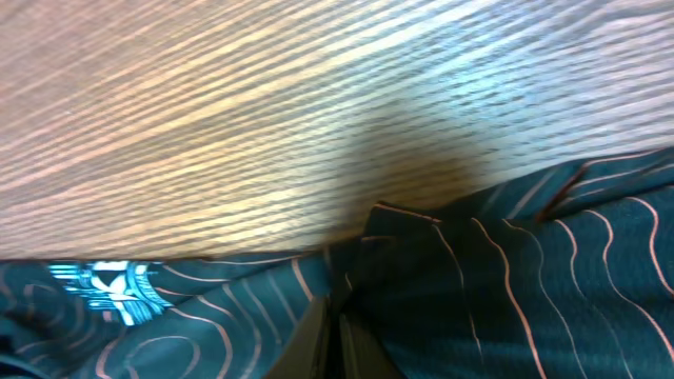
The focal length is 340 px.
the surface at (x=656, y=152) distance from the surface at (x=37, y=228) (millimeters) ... 268
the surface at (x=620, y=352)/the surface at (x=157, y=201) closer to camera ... surface at (x=620, y=352)
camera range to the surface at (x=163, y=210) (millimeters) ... 155
